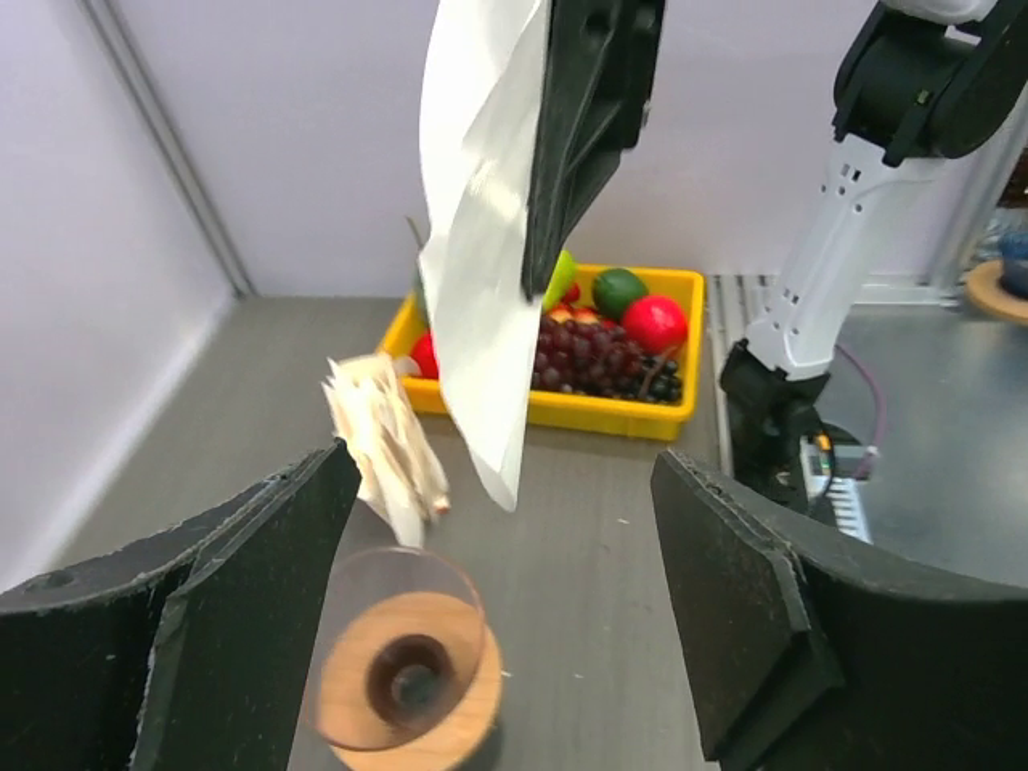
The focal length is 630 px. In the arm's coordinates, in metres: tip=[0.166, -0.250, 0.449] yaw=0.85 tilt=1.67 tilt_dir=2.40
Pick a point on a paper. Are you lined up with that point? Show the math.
Paper: at (487, 48)
Where the gripper would land if it went straight down: below the image
Error right in the image: about 0.006 m
Error up in the image: about 0.080 m
Image right, in the arm's axes = (cos(yaw), sin(yaw)) = (cos(0.85), sin(0.85)) = (0.660, 0.751)
Image up, in the arm's axes = (-sin(yaw), cos(yaw)) = (-0.751, 0.660)
Move = error right * image right + error up * image up = 0.006 * (0.660, 0.751) + 0.080 * (-0.751, 0.660) = (-0.056, 0.057) m
Target = tip + move = (0.166, -0.250) + (-0.056, 0.057) = (0.110, -0.193) m
Length of the move = sqrt((-0.056)^2 + 0.057^2) = 0.080 m
Lined up (within 0.02 m)? 0.080 >= 0.02, so no
